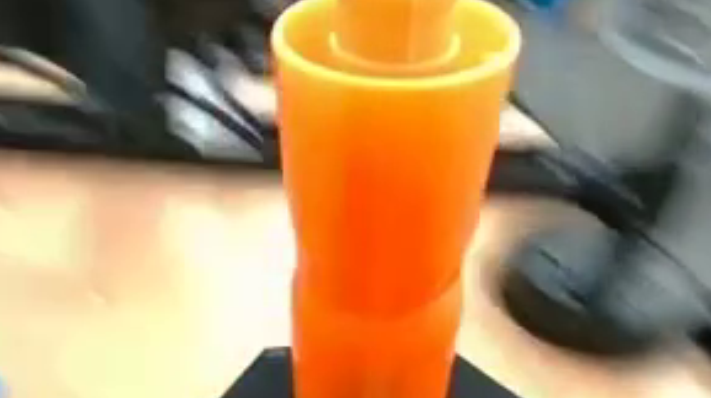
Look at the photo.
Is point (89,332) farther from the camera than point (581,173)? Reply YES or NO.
NO

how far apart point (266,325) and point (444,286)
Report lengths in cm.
38.4 centimetres

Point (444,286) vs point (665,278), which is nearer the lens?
point (444,286)

